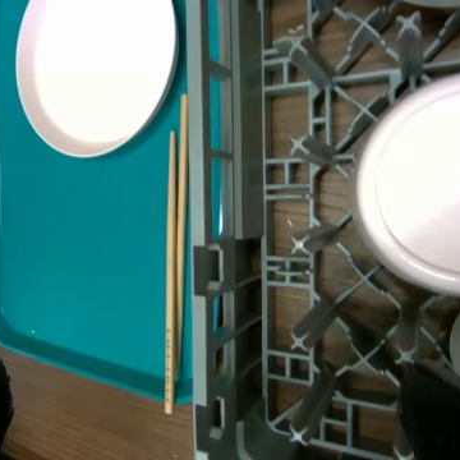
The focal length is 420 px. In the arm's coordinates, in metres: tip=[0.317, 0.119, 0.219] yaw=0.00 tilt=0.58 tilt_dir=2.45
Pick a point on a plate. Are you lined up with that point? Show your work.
Plate: at (95, 55)
Going straight down, the gripper lands at: (346, 260)
Offset right in the image ≈ -0.230 m
Offset up in the image ≈ 0.175 m
Image right, in the arm's axes = (cos(yaw), sin(yaw)) = (cos(0.00), sin(0.00)) = (1.000, 0.000)
Image up, in the arm's axes = (-sin(yaw), cos(yaw)) = (0.000, 1.000)
Move = offset right × image right + offset up × image up = -0.230 × (1.000, 0.000) + 0.175 × (0.000, 1.000) = (-0.230, 0.175) m
Goal = tip + move = (0.317, 0.119) + (-0.230, 0.175) = (0.087, 0.294) m
Length of the move = √((-0.230)² + 0.175²) = 0.289 m
Lined up (within 0.02 m)? 0.289 ≥ 0.02, so no
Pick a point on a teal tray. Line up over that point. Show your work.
Teal tray: at (74, 210)
Going straight down, the gripper lands at: (346, 260)
Offset right in the image ≈ -0.263 m
Offset up in the image ≈ 0.030 m
Image right, in the arm's axes = (cos(yaw), sin(yaw)) = (cos(0.00), sin(0.00)) = (1.000, 0.000)
Image up, in the arm's axes = (-sin(yaw), cos(yaw)) = (0.000, 1.000)
Move = offset right × image right + offset up × image up = -0.263 × (1.000, 0.000) + 0.030 × (0.000, 1.000) = (-0.263, 0.030) m
Goal = tip + move = (0.317, 0.119) + (-0.263, 0.030) = (0.054, 0.149) m
Length of the move = √((-0.263)² + 0.030²) = 0.265 m
Lined up already (within 0.02 m)? 0.265 ≥ 0.02, so no
